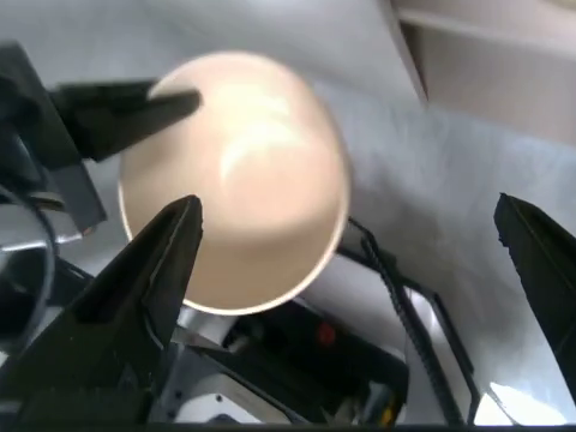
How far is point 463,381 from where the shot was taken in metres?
0.504

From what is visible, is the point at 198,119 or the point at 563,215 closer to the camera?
the point at 198,119

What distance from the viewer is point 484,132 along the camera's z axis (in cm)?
71.2

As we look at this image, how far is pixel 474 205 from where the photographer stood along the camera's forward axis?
0.718 meters

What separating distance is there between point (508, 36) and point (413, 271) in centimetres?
51.7

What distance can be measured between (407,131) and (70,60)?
58.7cm

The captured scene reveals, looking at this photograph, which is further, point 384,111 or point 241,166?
point 384,111

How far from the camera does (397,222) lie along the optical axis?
2.576ft

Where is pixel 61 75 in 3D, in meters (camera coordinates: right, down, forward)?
(-0.323, -0.203, 0.592)

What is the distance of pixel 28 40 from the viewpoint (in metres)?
0.541

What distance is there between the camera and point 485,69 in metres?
0.569

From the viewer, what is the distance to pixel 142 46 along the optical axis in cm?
67.5

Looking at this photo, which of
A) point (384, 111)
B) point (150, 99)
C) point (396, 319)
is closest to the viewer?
point (150, 99)

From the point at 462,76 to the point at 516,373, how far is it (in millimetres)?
524

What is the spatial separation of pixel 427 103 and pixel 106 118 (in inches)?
20.57

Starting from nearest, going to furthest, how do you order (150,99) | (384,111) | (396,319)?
(150,99) < (396,319) < (384,111)

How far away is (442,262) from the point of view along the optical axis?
741mm

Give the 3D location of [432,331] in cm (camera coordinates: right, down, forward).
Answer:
(19.6, 15.7, 51.7)

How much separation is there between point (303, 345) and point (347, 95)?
52.1 centimetres

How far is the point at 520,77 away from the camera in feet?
1.798

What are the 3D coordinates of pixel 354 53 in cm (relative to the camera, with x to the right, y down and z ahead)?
(8.4, -20.3, 48.4)

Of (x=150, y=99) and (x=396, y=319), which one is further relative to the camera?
(x=396, y=319)

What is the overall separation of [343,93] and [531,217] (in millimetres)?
785
